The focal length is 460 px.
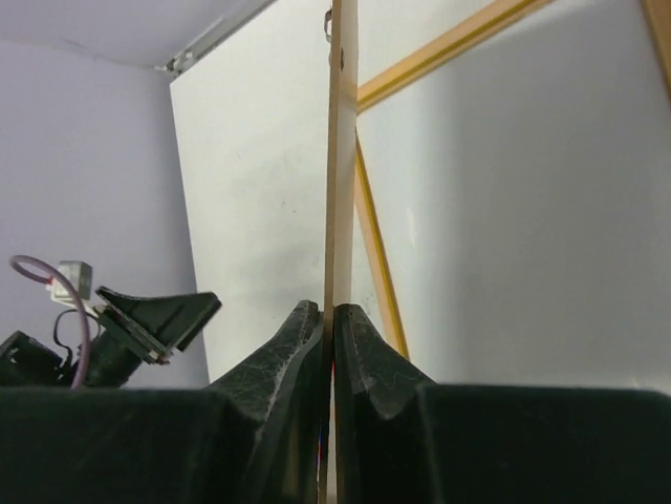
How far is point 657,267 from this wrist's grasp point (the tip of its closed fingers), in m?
0.34

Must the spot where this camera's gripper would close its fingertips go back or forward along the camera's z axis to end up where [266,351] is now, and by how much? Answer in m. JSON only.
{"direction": "back", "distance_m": 0.053}

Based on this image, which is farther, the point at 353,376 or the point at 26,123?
the point at 26,123

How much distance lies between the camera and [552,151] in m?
0.41

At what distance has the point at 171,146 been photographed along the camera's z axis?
0.91 metres

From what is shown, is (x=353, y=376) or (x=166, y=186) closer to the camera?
(x=353, y=376)

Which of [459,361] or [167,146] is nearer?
[459,361]

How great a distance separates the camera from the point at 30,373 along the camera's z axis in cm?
45.6

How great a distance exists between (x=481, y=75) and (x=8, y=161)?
0.71 m

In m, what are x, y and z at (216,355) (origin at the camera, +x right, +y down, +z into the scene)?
(-0.222, 0.193, 0.849)

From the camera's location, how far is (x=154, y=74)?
0.90m

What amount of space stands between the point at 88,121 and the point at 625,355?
0.86 meters

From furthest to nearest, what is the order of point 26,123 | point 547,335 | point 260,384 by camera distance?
point 26,123 → point 547,335 → point 260,384

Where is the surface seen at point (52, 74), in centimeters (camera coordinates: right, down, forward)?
(-48.1, -30.2, 76.6)

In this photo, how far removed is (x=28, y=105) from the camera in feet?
2.41

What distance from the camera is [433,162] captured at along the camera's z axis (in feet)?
1.62

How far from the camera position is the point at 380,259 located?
0.55 m

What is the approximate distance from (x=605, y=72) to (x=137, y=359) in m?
0.53

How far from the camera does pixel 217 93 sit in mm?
774

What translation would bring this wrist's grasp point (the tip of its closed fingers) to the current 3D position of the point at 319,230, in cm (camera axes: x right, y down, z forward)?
(-2.0, -4.8, 48.0)

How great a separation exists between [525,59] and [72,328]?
0.75m

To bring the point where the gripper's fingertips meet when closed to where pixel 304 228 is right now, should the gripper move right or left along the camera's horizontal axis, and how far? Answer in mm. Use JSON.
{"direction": "left", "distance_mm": 41}

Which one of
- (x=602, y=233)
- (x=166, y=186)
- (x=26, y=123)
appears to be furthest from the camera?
(x=166, y=186)

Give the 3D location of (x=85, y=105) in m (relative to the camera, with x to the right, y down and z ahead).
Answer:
(-0.443, -0.259, 0.799)

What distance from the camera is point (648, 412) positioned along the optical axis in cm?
3.2

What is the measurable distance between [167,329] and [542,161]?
1.354 feet

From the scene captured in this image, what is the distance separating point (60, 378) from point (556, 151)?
1.776 feet
